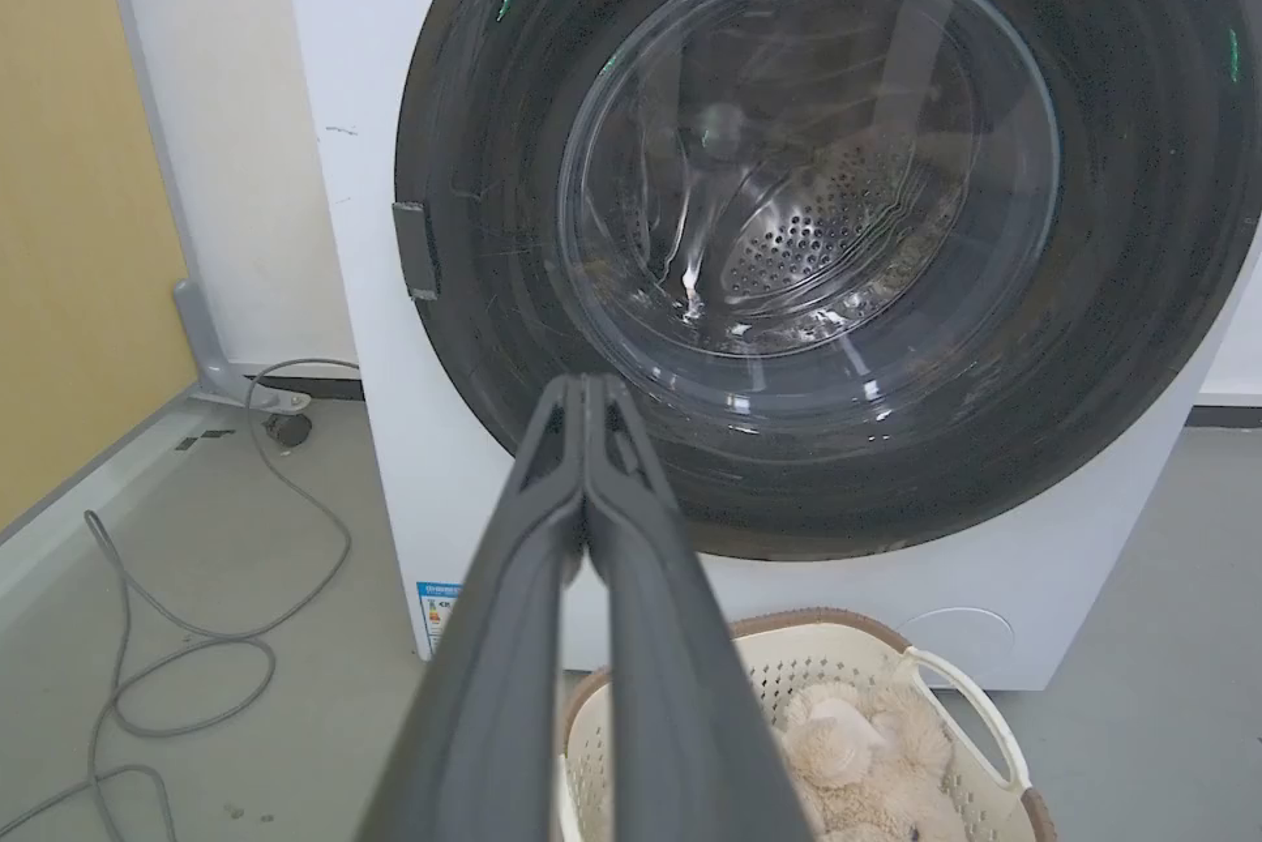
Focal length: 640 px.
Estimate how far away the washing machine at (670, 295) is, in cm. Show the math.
Actual size ≈ 54.9 cm
Opposite edges: (347, 295), (1235, 295)
Size in the image = 1235 - 347 = 888 px
Distance = focal length · actual size / size in the image = 640 · 54.9 / 888 = 39.6 cm
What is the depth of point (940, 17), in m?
0.35
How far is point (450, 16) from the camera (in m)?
0.34
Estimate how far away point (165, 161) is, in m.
0.94
